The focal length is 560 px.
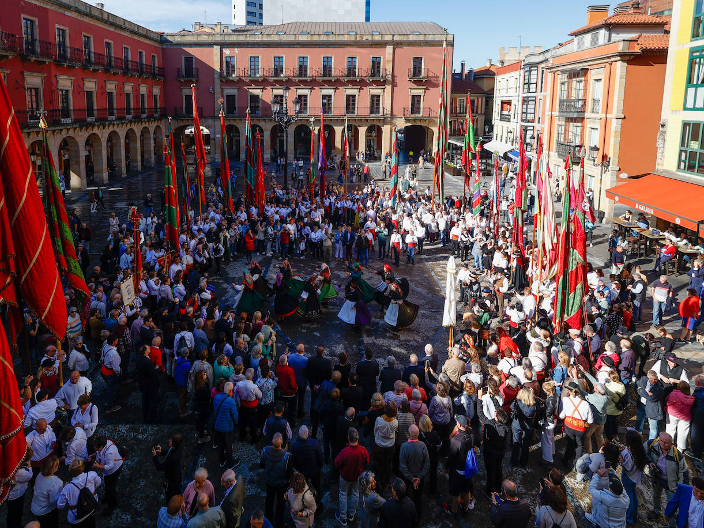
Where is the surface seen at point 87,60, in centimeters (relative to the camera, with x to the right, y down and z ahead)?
(-1699, -1312, 3567)

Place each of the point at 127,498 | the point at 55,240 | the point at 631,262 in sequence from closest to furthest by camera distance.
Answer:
the point at 127,498 → the point at 55,240 → the point at 631,262

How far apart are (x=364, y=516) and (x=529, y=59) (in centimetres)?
4473

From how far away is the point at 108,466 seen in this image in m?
6.95

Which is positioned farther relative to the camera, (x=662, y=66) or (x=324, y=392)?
(x=662, y=66)

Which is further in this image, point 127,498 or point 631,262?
point 631,262

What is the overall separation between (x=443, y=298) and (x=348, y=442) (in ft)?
32.2

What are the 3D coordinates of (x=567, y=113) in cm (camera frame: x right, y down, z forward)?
(1232, -864, 3220)

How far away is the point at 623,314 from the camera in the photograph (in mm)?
12489

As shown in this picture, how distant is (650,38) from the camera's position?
27.0 m

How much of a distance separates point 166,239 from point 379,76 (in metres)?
37.4

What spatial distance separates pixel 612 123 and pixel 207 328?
2434 centimetres

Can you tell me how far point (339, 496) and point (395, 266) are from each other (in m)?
13.1

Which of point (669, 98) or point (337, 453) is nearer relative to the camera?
point (337, 453)

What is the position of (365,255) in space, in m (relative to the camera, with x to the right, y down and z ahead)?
(0.49, -0.30, 19.85)

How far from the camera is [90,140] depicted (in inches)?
1491

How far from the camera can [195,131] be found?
68.6 ft

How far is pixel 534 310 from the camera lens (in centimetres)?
1267

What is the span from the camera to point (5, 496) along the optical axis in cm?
630

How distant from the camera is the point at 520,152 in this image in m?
17.9

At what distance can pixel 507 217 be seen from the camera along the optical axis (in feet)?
90.8

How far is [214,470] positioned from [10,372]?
11.0 feet

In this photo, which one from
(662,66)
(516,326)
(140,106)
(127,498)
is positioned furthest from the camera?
(140,106)
